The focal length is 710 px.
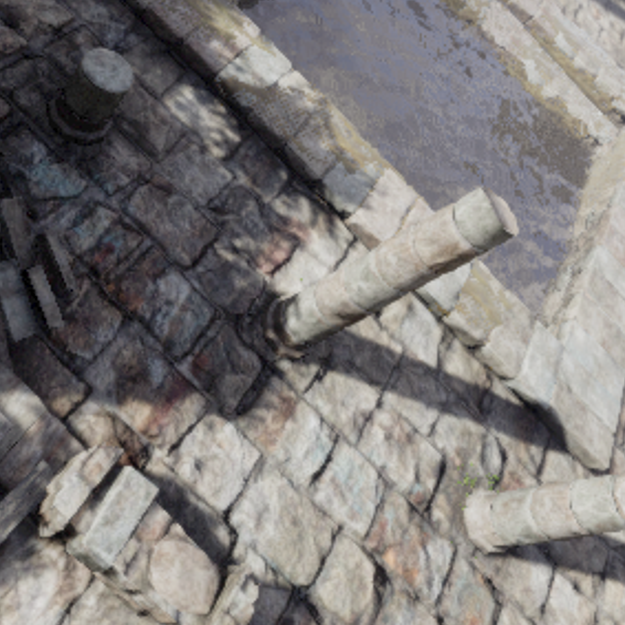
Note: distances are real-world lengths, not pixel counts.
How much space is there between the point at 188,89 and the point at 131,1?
1395mm

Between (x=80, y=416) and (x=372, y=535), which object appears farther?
(x=372, y=535)

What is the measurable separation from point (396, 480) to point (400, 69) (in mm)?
7186

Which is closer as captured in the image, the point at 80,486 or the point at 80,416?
the point at 80,486

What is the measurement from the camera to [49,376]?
664 centimetres

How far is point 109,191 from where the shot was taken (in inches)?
303

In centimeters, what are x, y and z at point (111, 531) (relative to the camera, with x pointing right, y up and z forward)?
(-165, -173, 592)

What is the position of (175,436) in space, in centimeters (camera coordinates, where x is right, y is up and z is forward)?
(-139, -119, 721)

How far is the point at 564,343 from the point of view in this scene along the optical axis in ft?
36.6

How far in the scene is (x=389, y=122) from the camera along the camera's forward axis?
11491mm

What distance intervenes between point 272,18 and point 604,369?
7.51m

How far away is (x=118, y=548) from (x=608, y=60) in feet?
49.7

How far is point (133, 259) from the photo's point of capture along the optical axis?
7.56 m

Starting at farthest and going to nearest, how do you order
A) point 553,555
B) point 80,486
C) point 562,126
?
point 562,126
point 553,555
point 80,486

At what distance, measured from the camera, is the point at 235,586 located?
626 centimetres

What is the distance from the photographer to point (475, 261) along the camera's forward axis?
10.5 meters

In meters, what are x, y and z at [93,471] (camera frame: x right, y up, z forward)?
(-1.82, -1.27, 5.93)

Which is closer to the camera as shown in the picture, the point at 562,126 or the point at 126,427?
the point at 126,427

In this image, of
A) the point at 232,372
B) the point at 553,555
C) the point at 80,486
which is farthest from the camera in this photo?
the point at 553,555

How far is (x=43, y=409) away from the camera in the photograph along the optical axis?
21.0 ft

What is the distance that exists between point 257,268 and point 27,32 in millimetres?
3924

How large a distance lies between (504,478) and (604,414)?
87.3 inches

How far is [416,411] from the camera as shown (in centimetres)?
927
